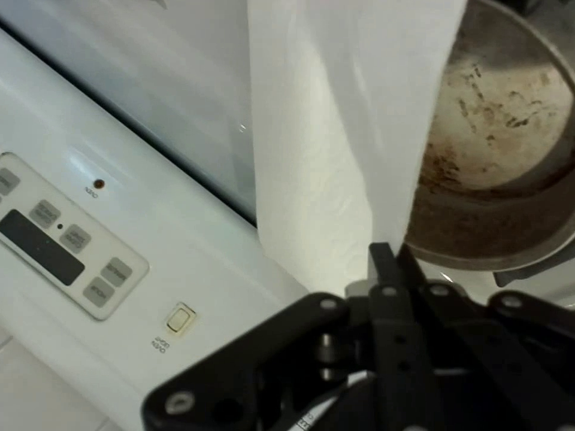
**Question:** What's the range from the camera to the spot at pixel [300, 312], in m? Digits only.
**Answer:** 0.115

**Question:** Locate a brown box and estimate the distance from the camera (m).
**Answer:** Not in this picture.

